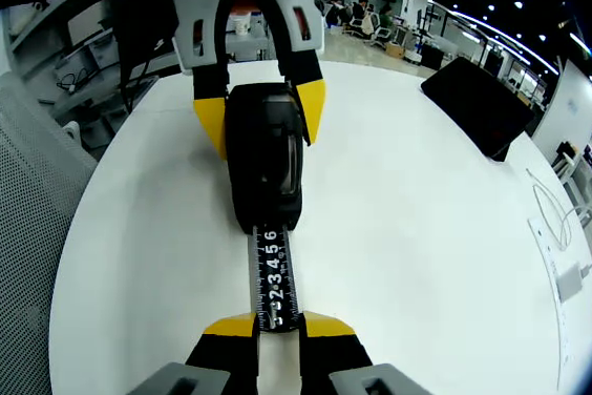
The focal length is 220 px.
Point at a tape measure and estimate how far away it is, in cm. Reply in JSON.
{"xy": [277, 309], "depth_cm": 11.8}
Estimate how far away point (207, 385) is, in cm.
4.7
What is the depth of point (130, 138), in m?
0.243
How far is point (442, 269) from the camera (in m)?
0.137
